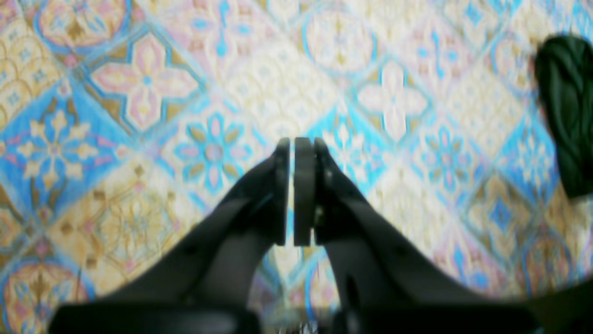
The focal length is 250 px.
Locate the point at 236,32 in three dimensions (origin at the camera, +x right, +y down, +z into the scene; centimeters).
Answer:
(-6.4, -13.5, 24.7)

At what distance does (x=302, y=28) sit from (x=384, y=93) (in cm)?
11.0

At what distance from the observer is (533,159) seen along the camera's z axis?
302 millimetres

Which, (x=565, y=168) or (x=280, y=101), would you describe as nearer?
(x=280, y=101)

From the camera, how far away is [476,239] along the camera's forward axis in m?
0.27

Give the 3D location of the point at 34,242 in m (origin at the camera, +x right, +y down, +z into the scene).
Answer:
(-0.202, 0.055, 0.186)

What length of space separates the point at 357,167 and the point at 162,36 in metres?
0.22

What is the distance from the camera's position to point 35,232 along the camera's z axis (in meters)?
0.19

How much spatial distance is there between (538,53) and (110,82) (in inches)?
19.95

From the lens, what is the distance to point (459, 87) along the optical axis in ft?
0.97

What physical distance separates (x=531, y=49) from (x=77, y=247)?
0.55m

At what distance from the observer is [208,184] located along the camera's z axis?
0.22 metres

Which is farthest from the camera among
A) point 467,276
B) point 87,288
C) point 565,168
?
point 565,168

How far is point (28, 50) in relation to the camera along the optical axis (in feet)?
0.67

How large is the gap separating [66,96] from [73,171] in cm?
6.4

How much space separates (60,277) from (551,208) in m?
0.50

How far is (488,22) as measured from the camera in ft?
1.07

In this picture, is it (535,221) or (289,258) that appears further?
(535,221)

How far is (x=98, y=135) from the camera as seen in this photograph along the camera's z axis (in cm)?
20.9

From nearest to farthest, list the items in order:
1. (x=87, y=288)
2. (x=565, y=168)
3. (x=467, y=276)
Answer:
1. (x=87, y=288)
2. (x=467, y=276)
3. (x=565, y=168)

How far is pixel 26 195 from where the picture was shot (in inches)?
7.47

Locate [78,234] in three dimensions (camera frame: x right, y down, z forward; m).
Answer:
(-0.175, 0.050, 0.195)
